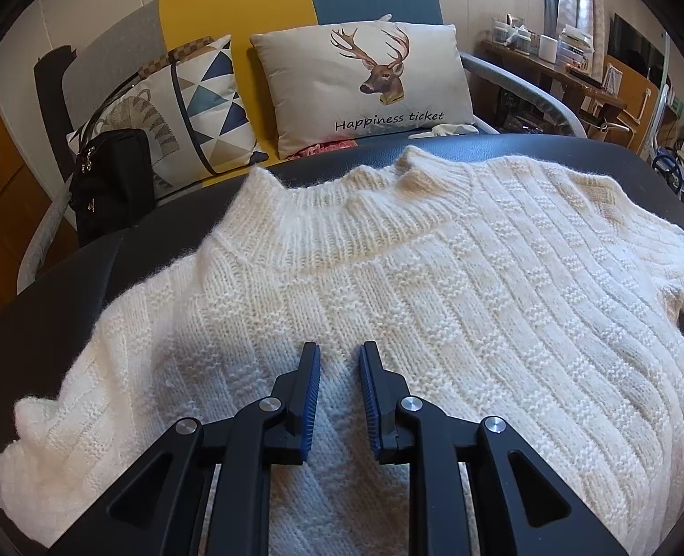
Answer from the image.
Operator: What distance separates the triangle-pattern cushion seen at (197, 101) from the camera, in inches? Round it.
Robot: Roughly 17 in
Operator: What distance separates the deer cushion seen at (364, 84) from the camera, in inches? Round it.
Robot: Roughly 19 in
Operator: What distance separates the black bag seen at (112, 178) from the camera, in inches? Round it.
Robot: Roughly 15 in
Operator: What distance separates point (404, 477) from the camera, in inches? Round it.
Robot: Roughly 3 in
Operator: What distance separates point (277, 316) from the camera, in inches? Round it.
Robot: Roughly 5 in
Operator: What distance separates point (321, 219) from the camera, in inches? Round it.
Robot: Roughly 6 in
